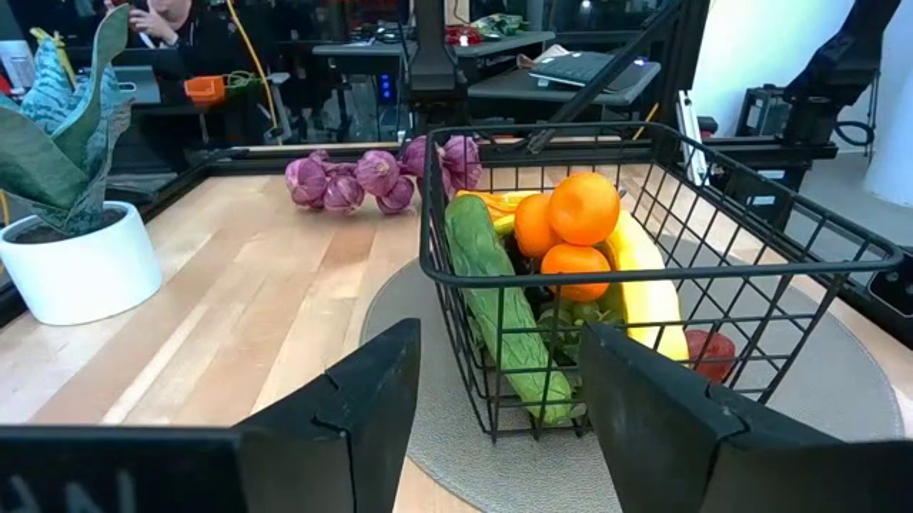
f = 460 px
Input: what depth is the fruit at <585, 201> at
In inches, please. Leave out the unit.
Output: 11.3
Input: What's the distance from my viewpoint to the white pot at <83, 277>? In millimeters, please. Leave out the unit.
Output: 367
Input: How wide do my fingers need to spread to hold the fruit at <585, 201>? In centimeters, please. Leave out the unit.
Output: 4.4
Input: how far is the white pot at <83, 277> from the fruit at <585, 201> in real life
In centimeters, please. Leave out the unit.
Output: 39.2
